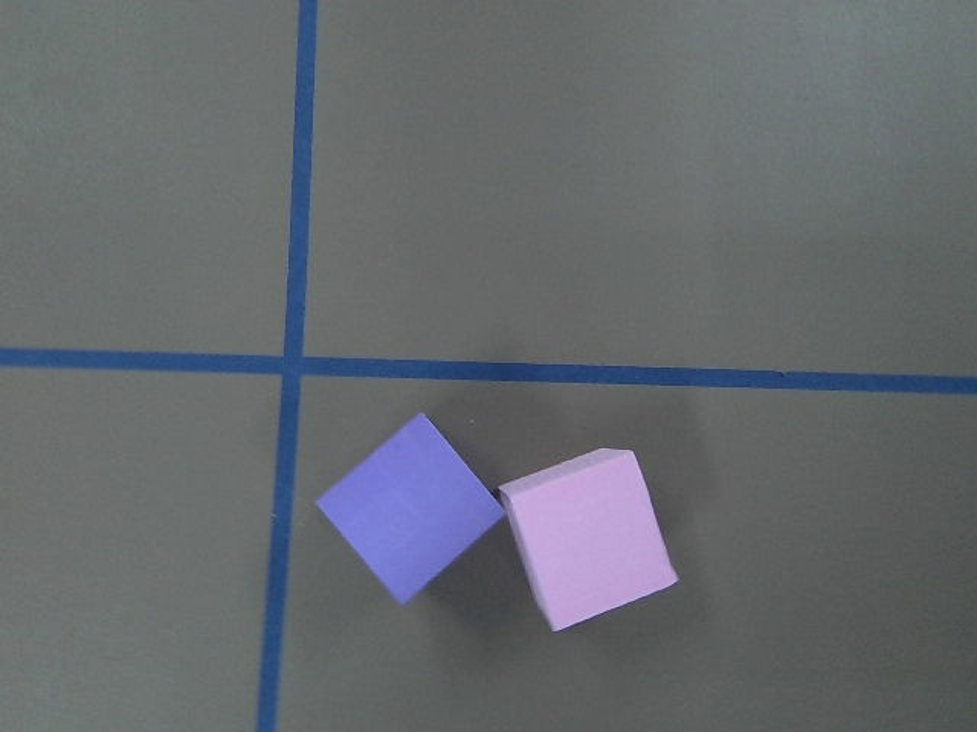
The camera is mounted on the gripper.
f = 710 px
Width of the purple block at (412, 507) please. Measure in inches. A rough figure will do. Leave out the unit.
2

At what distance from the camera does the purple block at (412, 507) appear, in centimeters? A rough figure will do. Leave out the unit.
28

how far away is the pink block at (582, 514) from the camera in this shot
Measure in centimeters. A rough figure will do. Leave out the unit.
28

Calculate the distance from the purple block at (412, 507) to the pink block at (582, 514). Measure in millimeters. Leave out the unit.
68

